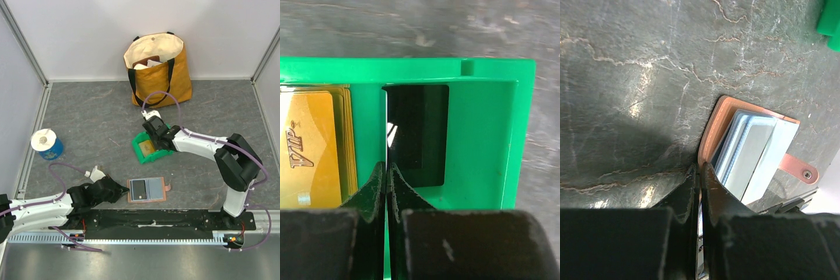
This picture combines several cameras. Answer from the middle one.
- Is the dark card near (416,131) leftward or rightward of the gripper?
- Right.
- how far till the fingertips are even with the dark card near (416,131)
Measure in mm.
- About 36 millimetres.
